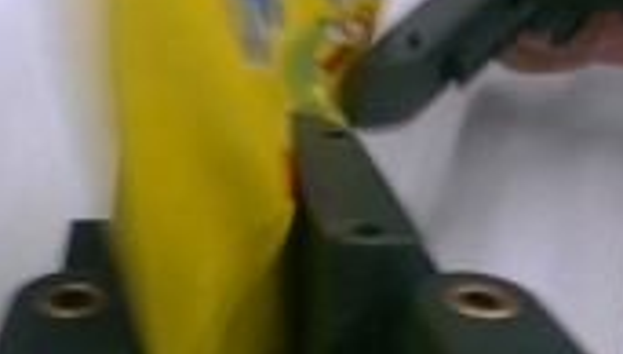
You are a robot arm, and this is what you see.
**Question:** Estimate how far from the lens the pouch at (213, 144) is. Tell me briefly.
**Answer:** From where the picture was taken, the pouch at (213, 144) is about 0.077 m away.

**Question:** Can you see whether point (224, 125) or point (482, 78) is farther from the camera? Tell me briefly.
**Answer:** Seen from the camera, of point (224, 125) and point (482, 78) the further one is point (482, 78).

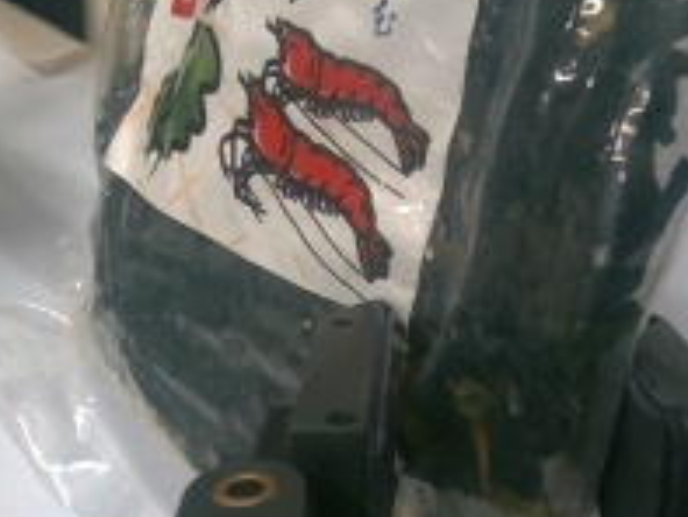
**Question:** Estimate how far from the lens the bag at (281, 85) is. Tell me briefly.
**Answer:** From where the picture was taken, the bag at (281, 85) is about 0.124 m away.

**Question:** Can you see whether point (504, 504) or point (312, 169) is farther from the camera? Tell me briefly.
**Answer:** Seen from the camera, of point (504, 504) and point (312, 169) the further one is point (312, 169).

